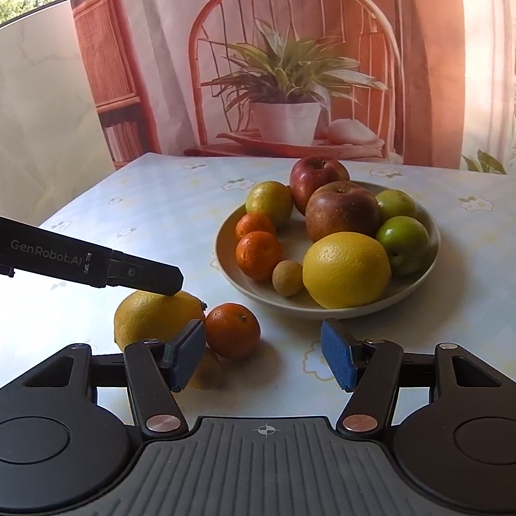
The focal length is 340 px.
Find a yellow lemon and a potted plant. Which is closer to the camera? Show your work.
Yellow lemon: at (346, 268), depth ≈ 20.2 cm
Potted plant: at (286, 80), depth ≈ 54.3 cm
Compare the depths: 20.2 < 54.3
Closer to the camera: yellow lemon
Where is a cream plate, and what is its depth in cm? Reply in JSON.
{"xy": [294, 238], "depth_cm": 31.6}
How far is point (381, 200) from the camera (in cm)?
27.7
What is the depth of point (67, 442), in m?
0.04
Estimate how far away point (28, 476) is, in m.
0.03
